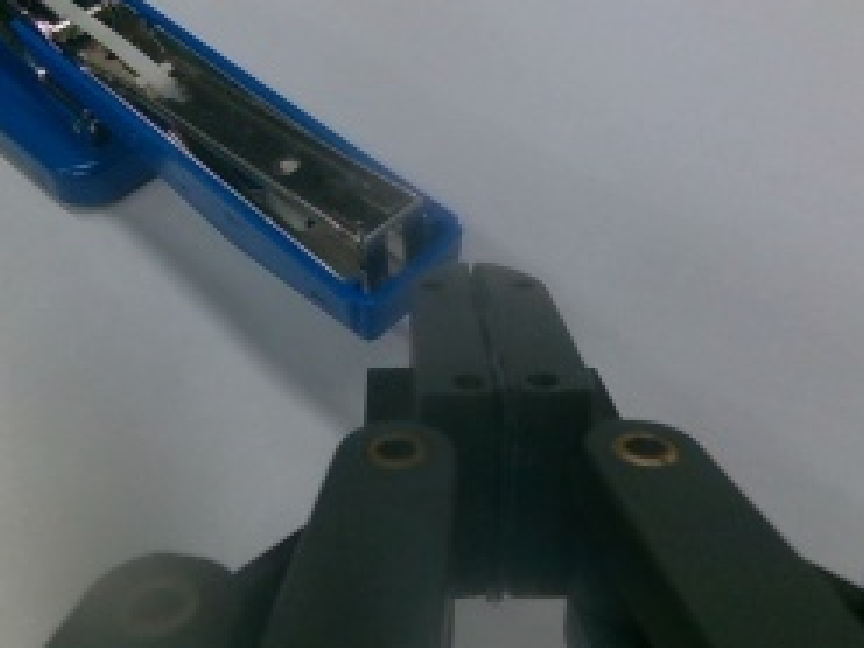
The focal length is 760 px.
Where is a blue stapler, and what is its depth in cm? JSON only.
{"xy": [110, 103], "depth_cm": 15.4}
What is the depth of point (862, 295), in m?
0.159
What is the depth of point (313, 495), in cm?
13.4
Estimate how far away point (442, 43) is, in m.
0.211
